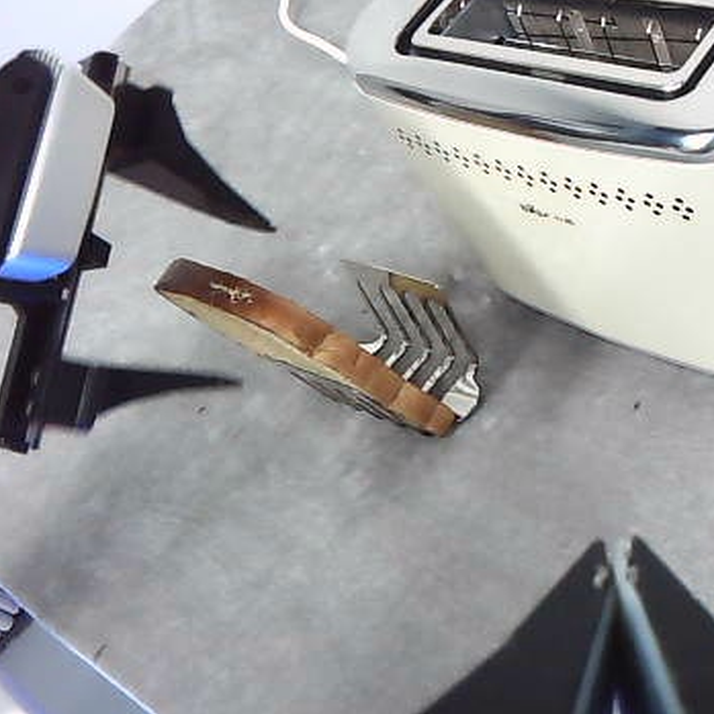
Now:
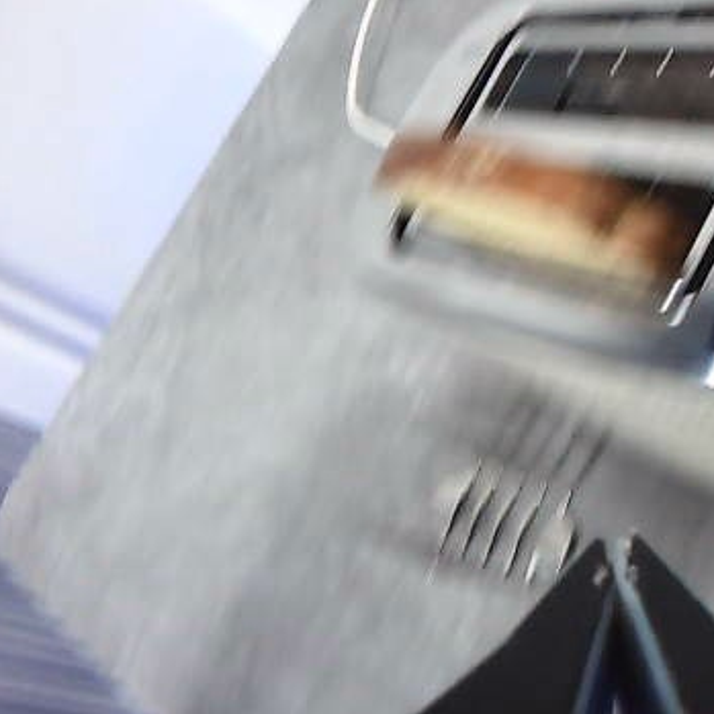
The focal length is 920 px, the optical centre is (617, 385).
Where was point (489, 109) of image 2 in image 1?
out of view
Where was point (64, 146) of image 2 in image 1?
out of view
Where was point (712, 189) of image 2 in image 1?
[708, 16]
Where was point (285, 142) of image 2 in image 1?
[200, 37]
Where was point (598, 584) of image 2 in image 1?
on the gripper
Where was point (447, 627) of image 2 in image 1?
[338, 466]
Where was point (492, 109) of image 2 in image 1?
out of view
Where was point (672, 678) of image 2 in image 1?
on the gripper
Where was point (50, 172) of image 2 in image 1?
out of view
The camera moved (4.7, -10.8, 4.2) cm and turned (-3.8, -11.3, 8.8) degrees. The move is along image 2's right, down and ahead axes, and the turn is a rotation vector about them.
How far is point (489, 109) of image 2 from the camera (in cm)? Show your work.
Same point in image 1: out of view, so can't triangulate
Depth by eye ~ 37.2 cm
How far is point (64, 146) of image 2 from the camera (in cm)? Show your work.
Same point in image 1: out of view, so can't triangulate
Depth by eye ~ 122.5 cm
